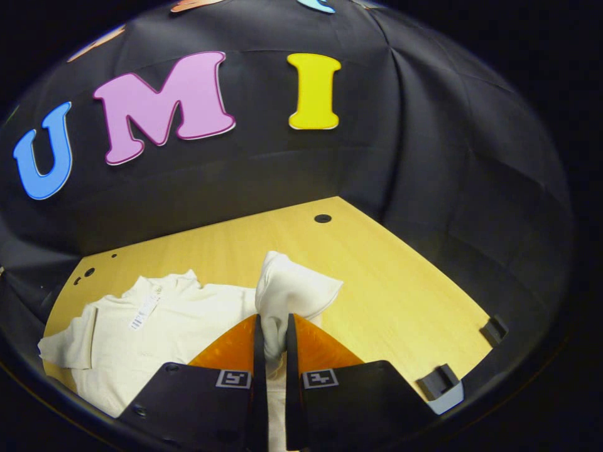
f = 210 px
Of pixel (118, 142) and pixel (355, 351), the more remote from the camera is pixel (118, 142).
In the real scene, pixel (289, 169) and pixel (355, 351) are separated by 57.3 cm, point to point.
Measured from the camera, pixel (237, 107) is 41.7 cm away.
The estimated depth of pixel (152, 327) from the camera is 26.0 cm.
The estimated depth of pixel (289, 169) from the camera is 61.5 cm.
